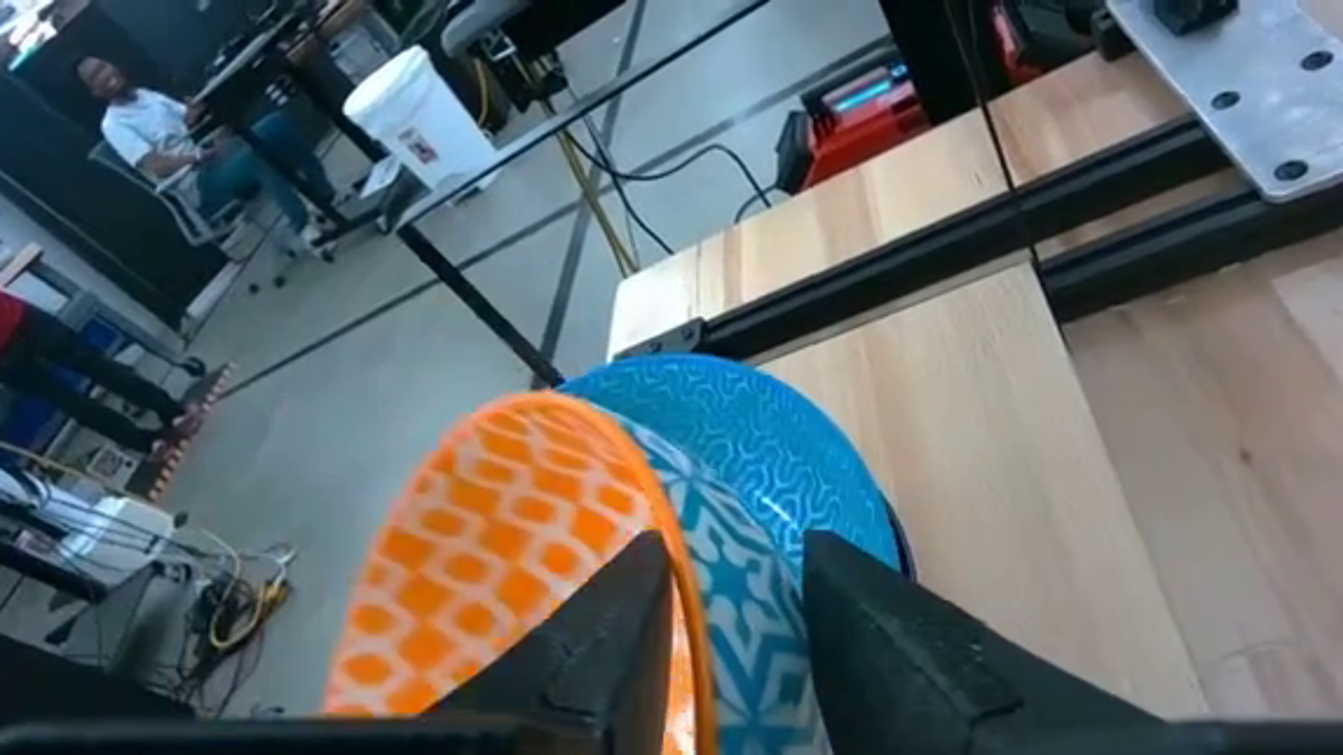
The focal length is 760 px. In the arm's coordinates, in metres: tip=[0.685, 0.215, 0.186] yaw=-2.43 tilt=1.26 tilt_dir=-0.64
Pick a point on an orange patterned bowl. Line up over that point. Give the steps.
Orange patterned bowl: pixel (530, 500)
Spot straight below the gripper: (740, 561)
Error right in the picture ≈ -0.051 m
Error up in the picture ≈ 0.041 m
Picture right, in the arm's axes = (cos(yaw), sin(yaw)) = (cos(-2.43), sin(-2.43)) = (-0.757, -0.653)
Picture up, in the arm's axes = (-sin(yaw), cos(yaw)) = (0.653, -0.757)
Move = error right × picture right + error up × picture up = -0.051 × (-0.757, -0.653) + 0.041 × (0.653, -0.757) = (0.065, 0.002) m
New position = tip + move = (0.685, 0.215) + (0.065, 0.002) = (0.750, 0.217) m
Distance to move = √(0.065² + 0.002²) = 0.065 m
Lined up already (within 0.02 m)? 0.065 ≥ 0.02, so no
